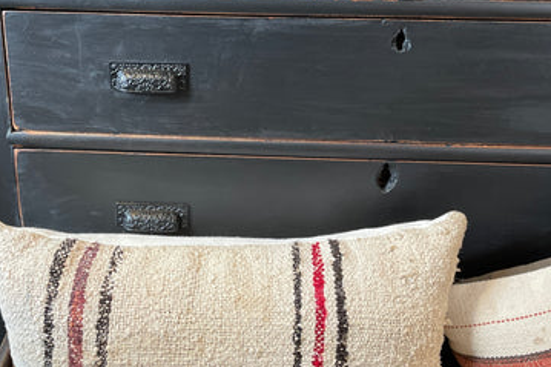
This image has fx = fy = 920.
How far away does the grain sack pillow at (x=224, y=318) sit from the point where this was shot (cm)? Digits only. 100.9
